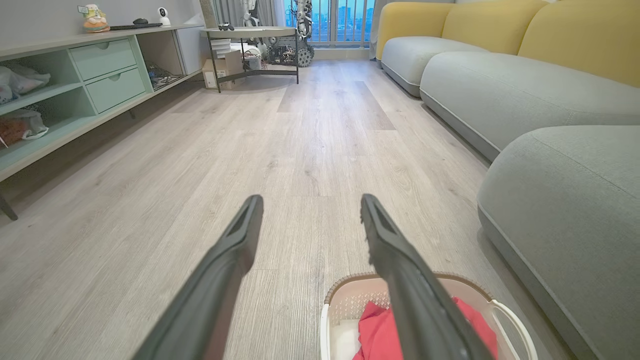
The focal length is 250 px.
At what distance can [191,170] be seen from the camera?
107.0 centimetres

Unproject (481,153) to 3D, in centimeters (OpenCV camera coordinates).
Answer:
(78.7, -8.8, 115.4)

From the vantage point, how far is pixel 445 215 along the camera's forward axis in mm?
813

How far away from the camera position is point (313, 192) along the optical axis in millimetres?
929

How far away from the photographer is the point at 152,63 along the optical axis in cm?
184.7

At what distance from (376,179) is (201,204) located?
677 mm

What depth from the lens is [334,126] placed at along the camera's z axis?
146.1 cm

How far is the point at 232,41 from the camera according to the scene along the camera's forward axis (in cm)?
224.4

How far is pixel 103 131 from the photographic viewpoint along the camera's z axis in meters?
1.46

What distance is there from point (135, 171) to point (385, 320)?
1.16 meters

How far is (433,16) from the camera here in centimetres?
251.1

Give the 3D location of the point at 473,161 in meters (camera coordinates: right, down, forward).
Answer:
(0.715, -0.050, 1.102)

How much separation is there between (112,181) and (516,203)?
4.615ft

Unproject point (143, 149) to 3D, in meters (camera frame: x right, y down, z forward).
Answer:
(-0.902, -0.116, 1.246)

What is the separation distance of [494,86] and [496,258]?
73.4 cm

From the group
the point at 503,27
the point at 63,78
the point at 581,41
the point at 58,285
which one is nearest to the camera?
the point at 58,285

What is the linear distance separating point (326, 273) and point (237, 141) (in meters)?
0.91

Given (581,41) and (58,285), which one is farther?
(581,41)

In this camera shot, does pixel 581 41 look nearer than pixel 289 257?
No

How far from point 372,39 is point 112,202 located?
3665 millimetres

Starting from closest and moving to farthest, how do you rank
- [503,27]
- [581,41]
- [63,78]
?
1. [63,78]
2. [581,41]
3. [503,27]

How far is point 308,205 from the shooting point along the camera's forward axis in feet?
2.85

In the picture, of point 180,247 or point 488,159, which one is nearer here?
point 180,247
